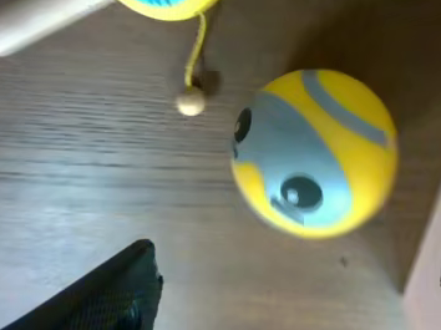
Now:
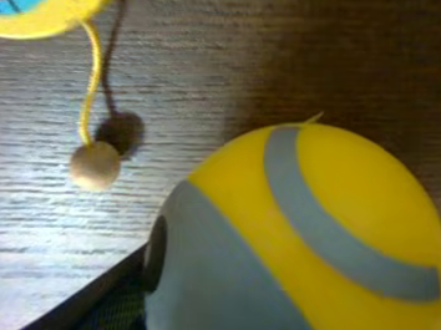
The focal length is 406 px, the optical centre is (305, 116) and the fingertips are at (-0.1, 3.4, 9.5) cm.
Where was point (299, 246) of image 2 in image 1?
[323, 113]
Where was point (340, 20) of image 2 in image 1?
[339, 24]
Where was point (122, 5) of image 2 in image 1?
[219, 10]
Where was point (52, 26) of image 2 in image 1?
[185, 14]
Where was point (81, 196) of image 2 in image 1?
[172, 126]
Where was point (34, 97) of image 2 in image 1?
[158, 59]
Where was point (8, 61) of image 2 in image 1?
[151, 39]
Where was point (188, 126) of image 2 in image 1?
[247, 80]
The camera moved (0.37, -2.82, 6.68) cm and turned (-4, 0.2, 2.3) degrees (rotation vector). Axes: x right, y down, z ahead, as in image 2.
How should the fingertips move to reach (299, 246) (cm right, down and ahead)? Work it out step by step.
Same point in image 1: (323, 113)
Lens distortion: small
Corrected for the turn = (323, 113) rotated by (4, -0.2, -2.3) degrees = (321, 84)
Shift in y = 84 - 246 = -162 px
Pixels from centre = 84 - 116 = -32 px
Depth = (focal length * move down - pixels from centre * move ahead) / shift = (406 * (-2.82) - (-32) * 6.68) / (-162) = (-1144.92 - (-213.76)) / (-162) = -931.16 / (-162) = 5.7 cm
Right of the camera = (x - centre x) * depth / focal length = (299 - 305) * 5.7 / 406 = -0.1 cm
Down from the camera = (y - centre y) * depth / focal length = (246 - 116) * 5.7 / 406 = 1.8 cm
From the fingertips = (right, down, depth) - fingertips = (-0.1, 1.8, 5.7) - (-0.1, 3.4, 9.5) = (0.0, -1.6, -3.8) cm
Between the fingers? no
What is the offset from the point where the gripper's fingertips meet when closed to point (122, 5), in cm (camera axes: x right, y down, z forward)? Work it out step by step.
Same point in image 1: (219, 10)
Lens distortion: small
Corrected for the turn = (219, 10) rotated by (4, -0.2, -2.3) degrees = (211, -17)
Shift in x = 211 - 122 = 89 px
Pixels from centre = 211 - 305 = -94 px
Depth = (focal length * move right - pixels from centre * move ahead) / shift = (406 * 0.37 - (-94) * 6.68) / 89 = (150.22 - (-627.92)) / 89 = 778.14 / 89 = 8.7 cm
Right of the camera = (x - centre x) * depth / focal length = (122 - 305) * 8.7 / 406 = -3.9 cm
Down from the camera = (y - centre y) * depth / focal length = (5 - 116) * 8.7 / 406 = -2.4 cm
From the fingertips = (right, down, depth) - fingertips = (-3.9, -2.4, 8.7) - (-0.1, 3.4, 9.5) = (-3.8, -5.8, -0.8) cm
Between the fingers? no
